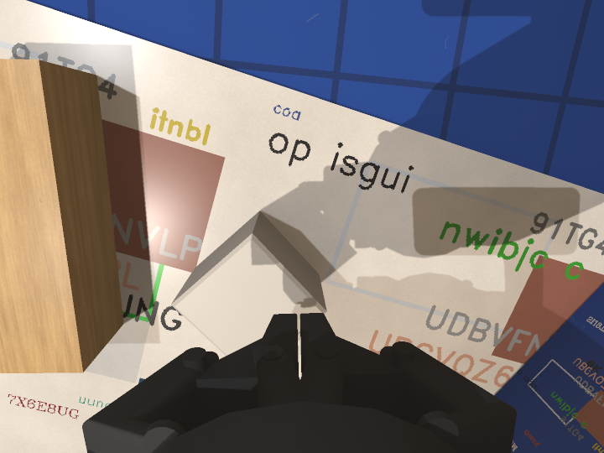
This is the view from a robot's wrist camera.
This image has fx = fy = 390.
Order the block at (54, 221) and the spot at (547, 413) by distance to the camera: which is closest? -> The block at (54, 221)
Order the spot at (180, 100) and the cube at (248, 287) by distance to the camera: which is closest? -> The cube at (248, 287)
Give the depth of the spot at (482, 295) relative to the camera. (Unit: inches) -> Around 6.9 in
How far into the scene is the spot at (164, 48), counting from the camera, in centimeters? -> Around 14.6 cm
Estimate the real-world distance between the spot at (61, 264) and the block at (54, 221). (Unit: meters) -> Around 0.015 m
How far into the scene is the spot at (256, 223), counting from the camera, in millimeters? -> Around 141 mm
